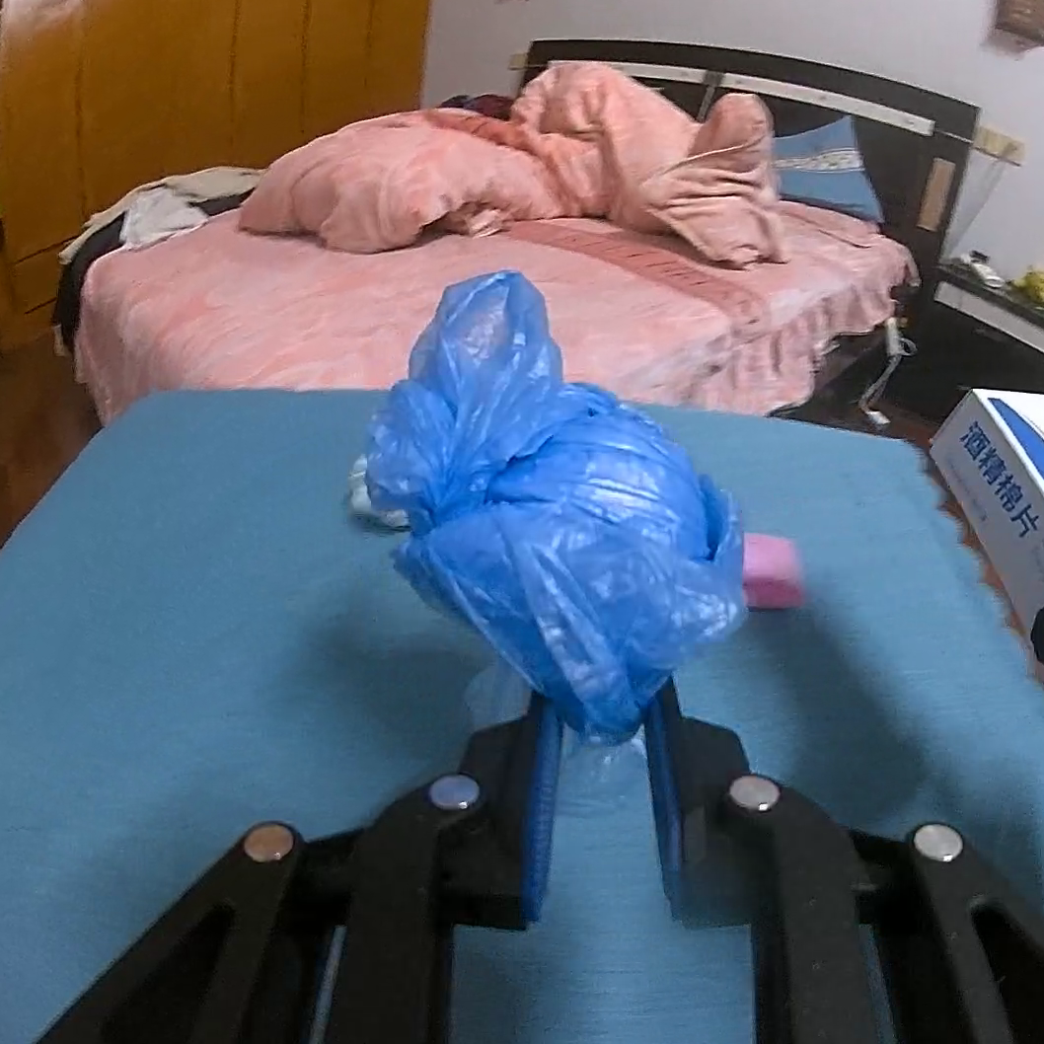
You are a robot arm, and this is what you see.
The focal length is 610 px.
Q: In the real world, how wide is the crumpled blue bag at 561,518?
A: About 5.5 cm across.
Q: Estimate how far from the lens the tabletop at 157,676 is.
A: Close to 19.7 cm.
